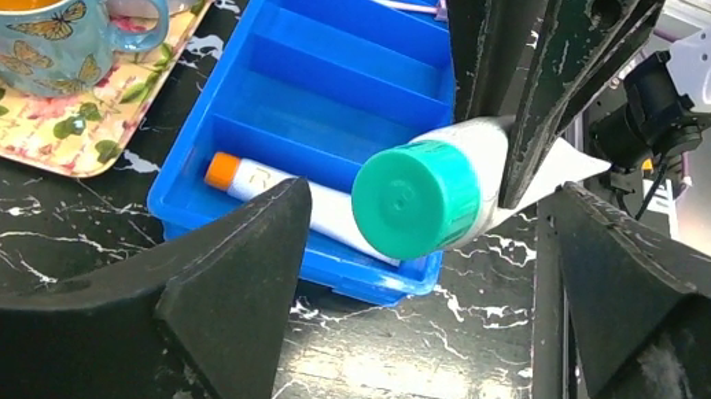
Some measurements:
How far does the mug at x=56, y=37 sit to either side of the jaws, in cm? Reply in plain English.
The left-right offset of the mug at x=56, y=37 with respect to the end effector is 25.5 centimeters to the left.
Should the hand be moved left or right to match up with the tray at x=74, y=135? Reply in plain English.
Aligning the TCP with the tray at x=74, y=135 requires a shift to the left.
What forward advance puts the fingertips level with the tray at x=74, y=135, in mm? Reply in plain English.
The fingertips would come level with the tray at x=74, y=135 after a forward move of 179 millimeters.
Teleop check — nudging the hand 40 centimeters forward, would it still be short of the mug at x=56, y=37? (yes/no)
No.
